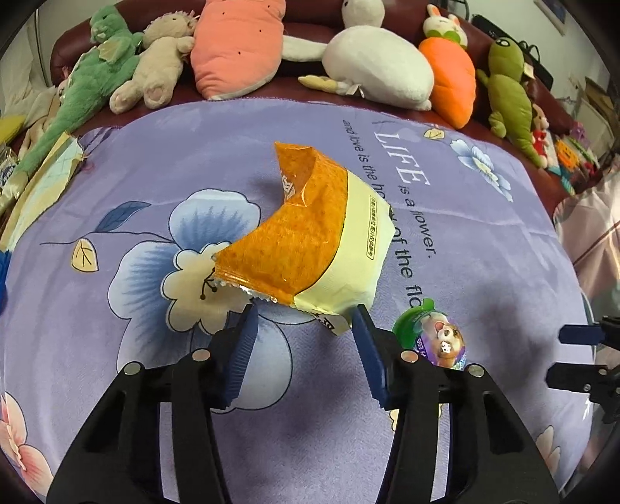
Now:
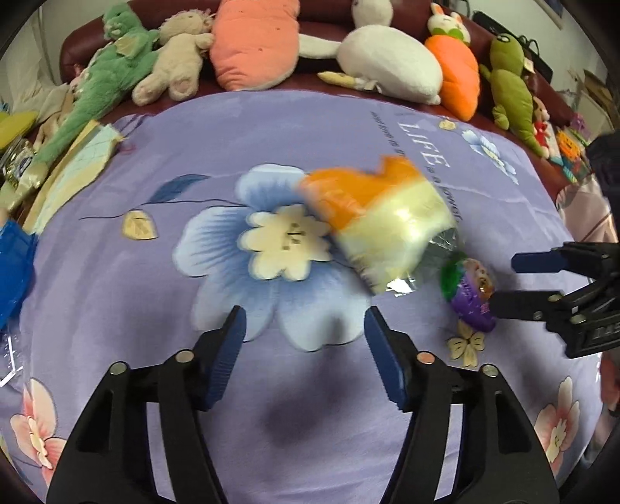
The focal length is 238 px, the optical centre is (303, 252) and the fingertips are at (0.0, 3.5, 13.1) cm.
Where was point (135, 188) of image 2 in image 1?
[89, 212]
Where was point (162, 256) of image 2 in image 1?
[99, 292]
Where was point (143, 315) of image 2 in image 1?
[83, 349]
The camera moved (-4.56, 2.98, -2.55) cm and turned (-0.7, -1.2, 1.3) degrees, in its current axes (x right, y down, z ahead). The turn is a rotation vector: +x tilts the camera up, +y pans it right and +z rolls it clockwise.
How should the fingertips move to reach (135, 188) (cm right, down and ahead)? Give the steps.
Same point in image 1: (89, 212)
Lens distortion: too large to triangulate
Depth by eye ≈ 20.0 cm
Right of the camera ≈ -17.7 cm
Down from the camera ≈ -6.7 cm
From the fingertips = (right, down, depth) - fingertips = (-17.7, -6.7, 20.0) - (0.0, 3.5, 13.1) = (-17.7, -10.2, 6.9) cm
Between the fingers? no
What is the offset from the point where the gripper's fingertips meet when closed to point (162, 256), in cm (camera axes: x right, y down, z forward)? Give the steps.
Same point in image 1: (99, 292)
Lens distortion: too large to triangulate
Depth by eye ≈ 16.2 cm
Right of the camera ≈ -11.0 cm
Down from the camera ≈ 0.4 cm
From the fingertips = (right, down, depth) - fingertips = (-11.0, 0.4, 16.2) - (0.0, 3.5, 13.1) = (-11.0, -3.1, 3.1) cm
Between the fingers? no
